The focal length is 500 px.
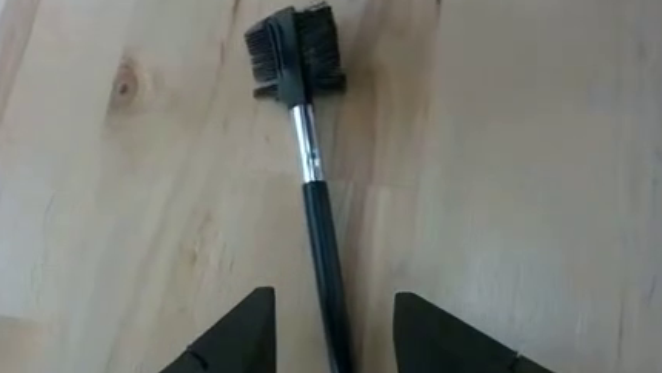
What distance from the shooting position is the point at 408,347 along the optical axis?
9.2cm

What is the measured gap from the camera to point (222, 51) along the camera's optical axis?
0.455ft

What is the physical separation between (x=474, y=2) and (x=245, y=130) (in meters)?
0.069

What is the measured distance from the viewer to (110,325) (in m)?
0.119

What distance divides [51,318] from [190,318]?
0.123 ft

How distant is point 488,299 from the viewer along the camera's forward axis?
11.4 cm

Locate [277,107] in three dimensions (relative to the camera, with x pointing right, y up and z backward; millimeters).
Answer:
(-14, 21, -132)

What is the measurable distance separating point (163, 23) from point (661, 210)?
0.135 meters

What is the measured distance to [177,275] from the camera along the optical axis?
0.397 feet

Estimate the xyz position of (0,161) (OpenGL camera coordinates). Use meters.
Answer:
(-0.093, 0.007, -0.135)

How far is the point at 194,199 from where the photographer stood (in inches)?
4.99

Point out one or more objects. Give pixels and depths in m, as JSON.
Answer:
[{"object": "brow brush", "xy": [314, 174], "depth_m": 0.124}]

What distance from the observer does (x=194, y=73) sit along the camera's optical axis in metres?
0.137

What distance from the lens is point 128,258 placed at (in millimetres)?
123

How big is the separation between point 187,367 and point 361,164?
0.072m
